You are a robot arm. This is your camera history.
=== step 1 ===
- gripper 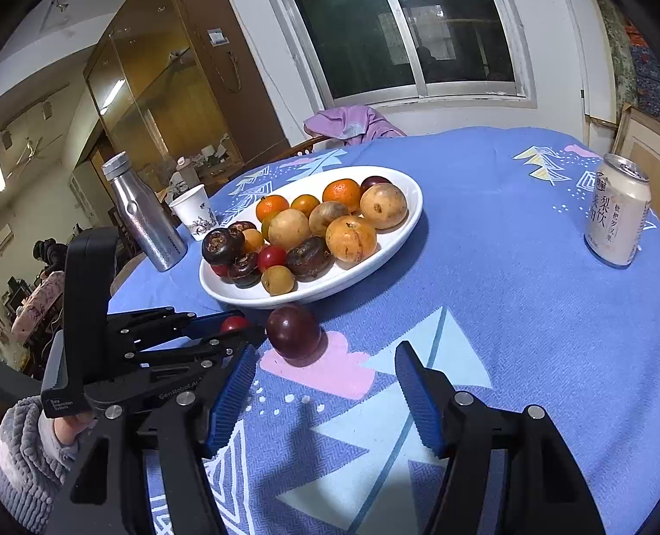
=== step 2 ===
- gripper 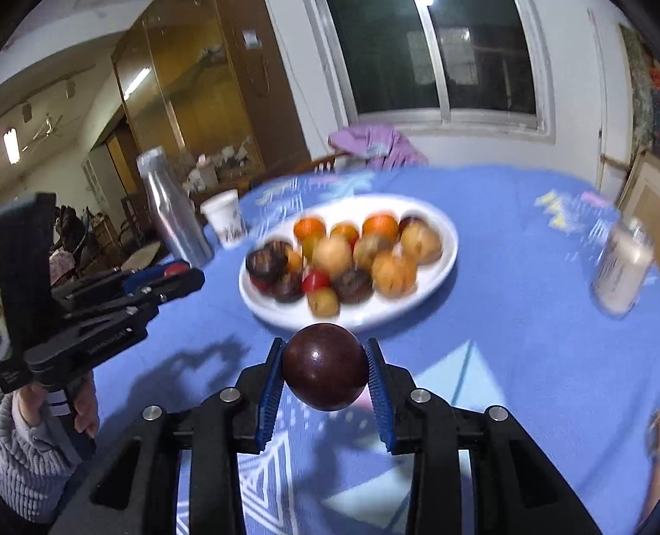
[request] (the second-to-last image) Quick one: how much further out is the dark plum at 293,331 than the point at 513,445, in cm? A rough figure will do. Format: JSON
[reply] {"answer_cm": 11}
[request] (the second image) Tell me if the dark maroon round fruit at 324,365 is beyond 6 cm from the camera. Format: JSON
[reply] {"answer": true}
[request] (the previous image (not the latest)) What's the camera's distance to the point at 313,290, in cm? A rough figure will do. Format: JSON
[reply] {"answer_cm": 18}
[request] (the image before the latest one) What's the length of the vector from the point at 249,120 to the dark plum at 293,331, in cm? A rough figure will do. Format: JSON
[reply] {"answer_cm": 134}
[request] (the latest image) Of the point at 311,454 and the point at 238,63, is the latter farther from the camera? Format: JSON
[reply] {"answer": true}
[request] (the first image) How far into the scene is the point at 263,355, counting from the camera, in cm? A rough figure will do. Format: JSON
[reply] {"answer_cm": 20}
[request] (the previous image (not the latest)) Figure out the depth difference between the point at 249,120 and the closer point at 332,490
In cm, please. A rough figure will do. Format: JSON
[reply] {"answer_cm": 107}
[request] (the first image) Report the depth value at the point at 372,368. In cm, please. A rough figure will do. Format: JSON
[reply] {"answer_cm": 17}
